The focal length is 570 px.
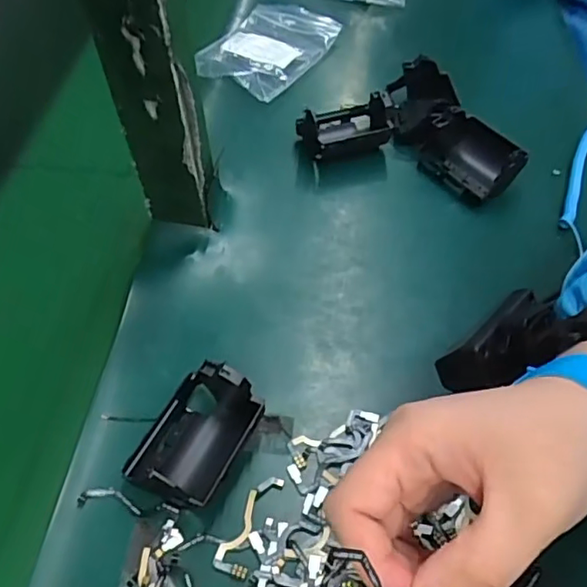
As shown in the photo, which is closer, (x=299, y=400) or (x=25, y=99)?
(x=299, y=400)

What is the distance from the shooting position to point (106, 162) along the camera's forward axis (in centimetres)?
44.3

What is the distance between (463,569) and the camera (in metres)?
0.18

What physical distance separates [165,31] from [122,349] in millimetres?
183

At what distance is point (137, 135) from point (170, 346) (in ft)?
0.43

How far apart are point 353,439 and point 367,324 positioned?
8.4 cm

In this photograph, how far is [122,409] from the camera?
33.0 centimetres

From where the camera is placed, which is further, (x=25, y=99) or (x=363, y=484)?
(x=25, y=99)

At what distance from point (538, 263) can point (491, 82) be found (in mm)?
495

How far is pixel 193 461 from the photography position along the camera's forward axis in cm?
30.8

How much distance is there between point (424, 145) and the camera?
0.47 meters

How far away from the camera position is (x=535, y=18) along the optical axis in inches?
29.74

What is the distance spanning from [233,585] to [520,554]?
150 mm

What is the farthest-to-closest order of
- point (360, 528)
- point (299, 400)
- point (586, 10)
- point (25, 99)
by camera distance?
point (586, 10) → point (25, 99) → point (299, 400) → point (360, 528)

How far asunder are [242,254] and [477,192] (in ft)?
0.62

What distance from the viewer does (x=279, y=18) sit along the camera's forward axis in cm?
61.3

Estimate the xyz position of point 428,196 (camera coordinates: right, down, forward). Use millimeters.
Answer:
(107, -77, 452)

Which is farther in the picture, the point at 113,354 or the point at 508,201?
the point at 508,201

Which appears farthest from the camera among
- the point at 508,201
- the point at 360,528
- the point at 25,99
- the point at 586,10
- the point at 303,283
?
the point at 586,10

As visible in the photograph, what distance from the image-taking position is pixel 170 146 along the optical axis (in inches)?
13.96

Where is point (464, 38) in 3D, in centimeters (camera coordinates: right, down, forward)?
(21.8, -32.2, 72.7)

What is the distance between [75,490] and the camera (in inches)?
11.88

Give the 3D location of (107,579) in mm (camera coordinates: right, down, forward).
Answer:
(-91, 140, 276)
